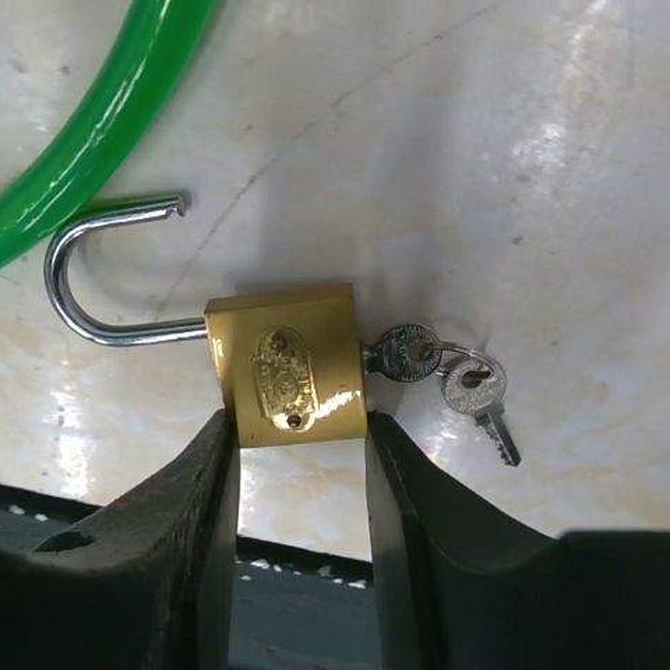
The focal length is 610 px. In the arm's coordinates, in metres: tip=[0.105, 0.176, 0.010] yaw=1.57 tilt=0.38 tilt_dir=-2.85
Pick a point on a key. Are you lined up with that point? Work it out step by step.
Key: pixel (399, 359)
Where the gripper would land: (312, 422)
Gap right in the picture ≈ 0.020 m
Gap up in the picture ≈ 0.021 m
Picture right, in the arm's axes = (cos(yaw), sin(yaw)) = (cos(1.57), sin(1.57)) = (0.001, 1.000)
Picture up, in the arm's axes = (-sin(yaw), cos(yaw)) = (-1.000, 0.001)
Move = gap right × picture right + gap up × picture up = 0.020 × (0.001, 1.000) + 0.021 × (-1.000, 0.001) = (-0.021, 0.020) m
Target = tip + move = (0.105, 0.176) + (-0.021, 0.020) = (0.084, 0.196) m
Distance to move = √((-0.021)² + 0.020²) = 0.029 m
Lined up (within 0.02 m)? 0.029 ≥ 0.02, so no
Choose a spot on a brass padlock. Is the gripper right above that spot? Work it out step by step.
Brass padlock: pixel (285, 335)
Where the gripper would land: (312, 422)
Gap right in the picture ≈ -0.004 m
Gap up in the picture ≈ 0.030 m
Picture right, in the arm's axes = (cos(yaw), sin(yaw)) = (cos(1.57), sin(1.57)) = (0.001, 1.000)
Picture up, in the arm's axes = (-sin(yaw), cos(yaw)) = (-1.000, 0.001)
Move = gap right × picture right + gap up × picture up = -0.004 × (0.001, 1.000) + 0.030 × (-1.000, 0.001) = (-0.030, -0.004) m
Target = tip + move = (0.105, 0.176) + (-0.030, -0.004) = (0.075, 0.172) m
Distance to move = √((-0.030)² + (-0.004)²) = 0.030 m
Lined up (within 0.02 m)? 0.030 ≥ 0.02, so no
